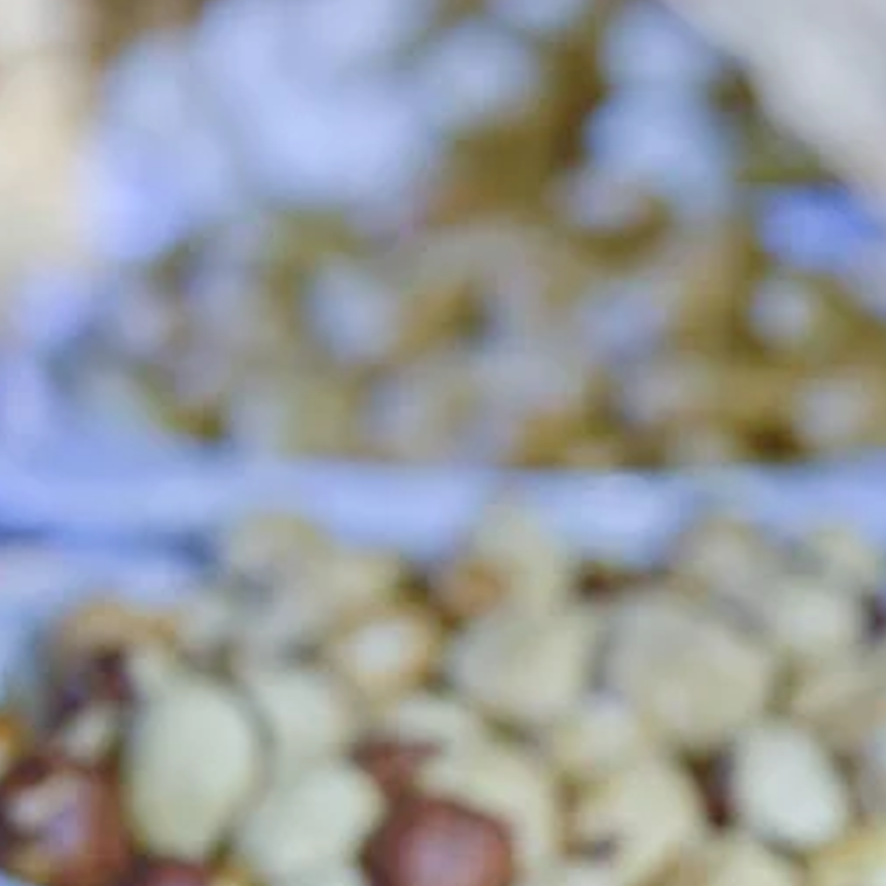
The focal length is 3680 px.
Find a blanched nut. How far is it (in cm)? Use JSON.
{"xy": [190, 768], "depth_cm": 29.7}
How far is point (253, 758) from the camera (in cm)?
30.1
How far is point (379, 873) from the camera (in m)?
0.286
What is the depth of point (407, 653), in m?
0.322
